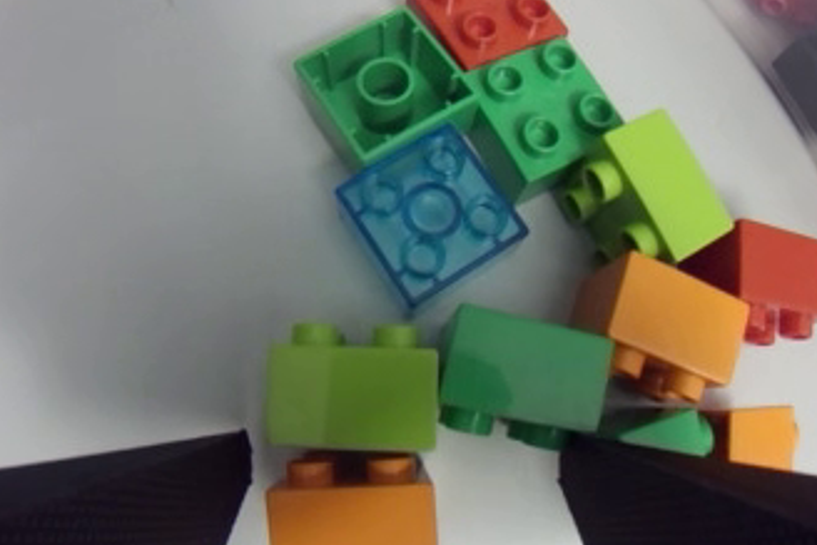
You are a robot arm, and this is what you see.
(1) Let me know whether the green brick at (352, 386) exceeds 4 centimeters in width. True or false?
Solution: False.
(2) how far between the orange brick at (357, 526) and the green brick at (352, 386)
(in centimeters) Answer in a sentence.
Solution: The distance of the orange brick at (357, 526) from the green brick at (352, 386) is about 2.6 centimeters.
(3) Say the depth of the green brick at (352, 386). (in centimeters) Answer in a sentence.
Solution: Measured from the camera, the green brick at (352, 386) is 10.1 centimeters away.
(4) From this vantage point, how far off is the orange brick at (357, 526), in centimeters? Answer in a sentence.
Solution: The depth of the orange brick at (357, 526) is 9.7 centimeters.
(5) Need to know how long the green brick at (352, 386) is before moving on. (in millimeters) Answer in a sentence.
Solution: Taking its longest dimension, the green brick at (352, 386) measures about 31 millimeters.
